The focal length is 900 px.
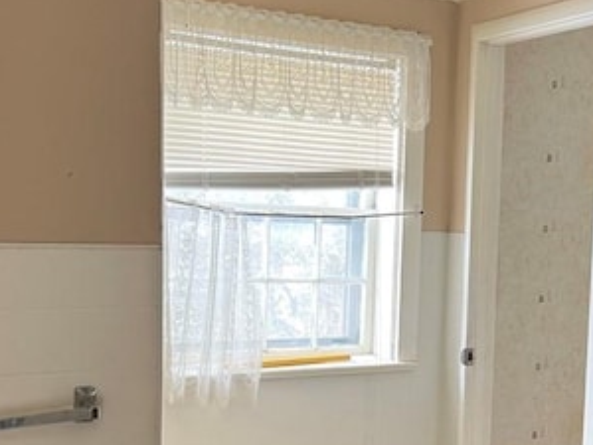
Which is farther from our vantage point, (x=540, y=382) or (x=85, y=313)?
(x=540, y=382)

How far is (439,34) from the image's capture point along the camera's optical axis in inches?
128

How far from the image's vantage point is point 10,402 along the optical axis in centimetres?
165

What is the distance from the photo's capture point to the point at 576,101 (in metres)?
3.53

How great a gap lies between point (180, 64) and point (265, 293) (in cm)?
77

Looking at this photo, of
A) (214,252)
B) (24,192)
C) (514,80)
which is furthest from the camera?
(514,80)

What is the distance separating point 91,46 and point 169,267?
121 cm

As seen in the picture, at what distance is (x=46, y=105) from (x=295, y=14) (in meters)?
1.51

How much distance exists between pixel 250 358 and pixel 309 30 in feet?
3.54

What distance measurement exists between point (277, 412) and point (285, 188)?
748mm

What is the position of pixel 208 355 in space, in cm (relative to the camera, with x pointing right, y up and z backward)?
(-27, -42, -287)

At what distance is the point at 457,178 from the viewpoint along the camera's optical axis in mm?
3227

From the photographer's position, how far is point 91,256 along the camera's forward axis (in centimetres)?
168

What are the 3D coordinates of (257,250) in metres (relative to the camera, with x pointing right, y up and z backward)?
(-0.12, -0.09, -3.01)

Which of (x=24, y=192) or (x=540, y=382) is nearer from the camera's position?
(x=24, y=192)

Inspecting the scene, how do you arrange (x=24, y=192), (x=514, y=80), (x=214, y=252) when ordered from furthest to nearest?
(x=514, y=80) → (x=214, y=252) → (x=24, y=192)

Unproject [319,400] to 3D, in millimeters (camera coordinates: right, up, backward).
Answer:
(78, -612, -3093)

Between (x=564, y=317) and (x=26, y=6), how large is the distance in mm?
2552

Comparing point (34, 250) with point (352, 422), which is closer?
point (34, 250)

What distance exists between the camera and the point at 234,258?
2.88m

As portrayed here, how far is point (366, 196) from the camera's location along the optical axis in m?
3.19

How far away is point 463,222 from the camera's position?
3177 millimetres

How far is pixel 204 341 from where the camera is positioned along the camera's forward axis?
286cm
